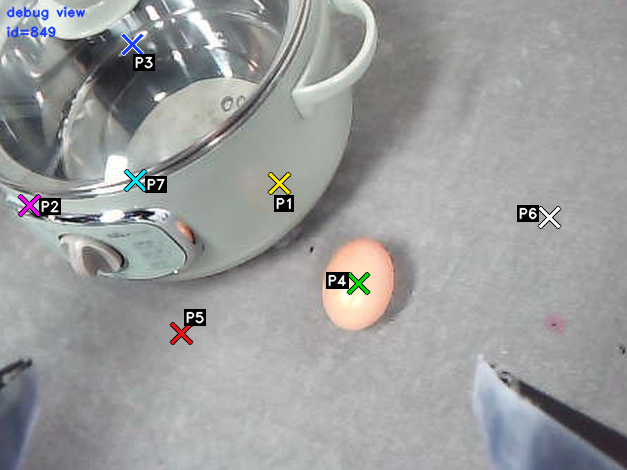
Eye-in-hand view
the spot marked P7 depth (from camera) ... 33 cm
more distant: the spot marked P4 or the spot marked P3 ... the spot marked P3
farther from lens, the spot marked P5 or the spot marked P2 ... the spot marked P5
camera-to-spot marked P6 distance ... 41 cm
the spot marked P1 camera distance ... 38 cm
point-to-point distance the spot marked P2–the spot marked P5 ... 13 cm
